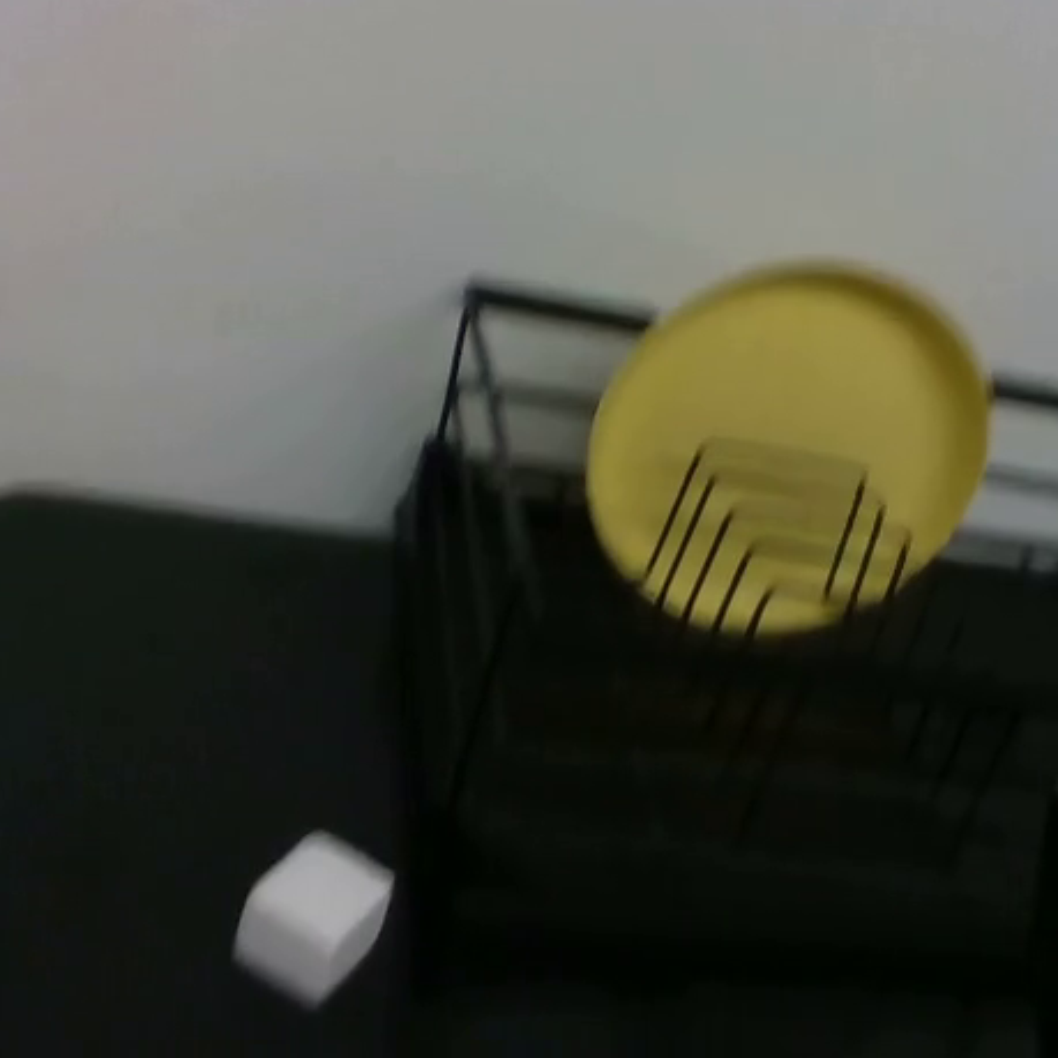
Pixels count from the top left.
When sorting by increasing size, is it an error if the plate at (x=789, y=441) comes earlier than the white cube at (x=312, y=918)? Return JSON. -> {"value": "yes"}
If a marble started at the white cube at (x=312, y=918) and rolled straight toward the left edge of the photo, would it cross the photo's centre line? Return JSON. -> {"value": "no"}
